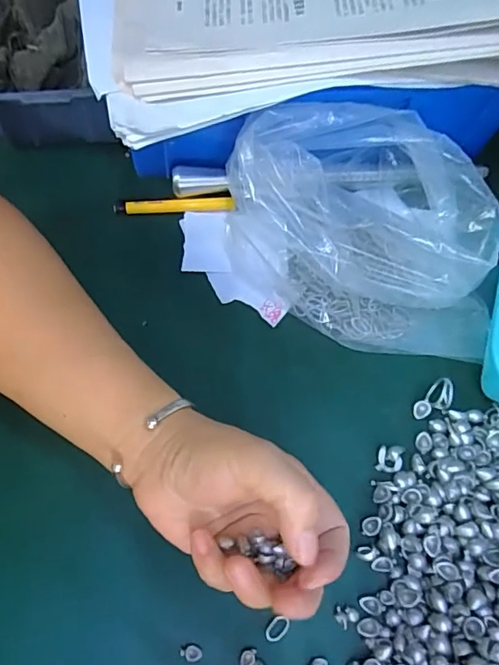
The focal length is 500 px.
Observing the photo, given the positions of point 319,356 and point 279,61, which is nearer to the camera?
point 279,61

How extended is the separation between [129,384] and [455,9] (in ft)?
0.880

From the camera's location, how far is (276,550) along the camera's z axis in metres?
0.247

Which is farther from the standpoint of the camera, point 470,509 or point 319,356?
point 319,356

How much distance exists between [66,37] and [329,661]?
0.456m

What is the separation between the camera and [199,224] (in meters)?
0.382

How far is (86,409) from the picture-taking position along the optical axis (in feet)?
0.822

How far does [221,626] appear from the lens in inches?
10.84

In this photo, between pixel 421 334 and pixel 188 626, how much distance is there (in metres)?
0.242

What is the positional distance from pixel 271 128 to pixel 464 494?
0.258 metres

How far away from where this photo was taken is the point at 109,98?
0.983 feet

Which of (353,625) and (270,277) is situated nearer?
(353,625)

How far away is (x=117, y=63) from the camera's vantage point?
302 millimetres

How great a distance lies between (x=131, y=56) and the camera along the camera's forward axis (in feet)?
0.987

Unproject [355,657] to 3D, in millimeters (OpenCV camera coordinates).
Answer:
(59, 187, 276)

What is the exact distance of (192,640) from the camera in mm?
270

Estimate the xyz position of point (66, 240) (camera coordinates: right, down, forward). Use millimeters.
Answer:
(-134, -63, 357)

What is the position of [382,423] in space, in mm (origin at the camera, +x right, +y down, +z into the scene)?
(86, 63, 335)

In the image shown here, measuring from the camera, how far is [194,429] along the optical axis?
0.243 m

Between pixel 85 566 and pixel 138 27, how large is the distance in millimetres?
324

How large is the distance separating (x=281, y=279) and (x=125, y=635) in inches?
9.81
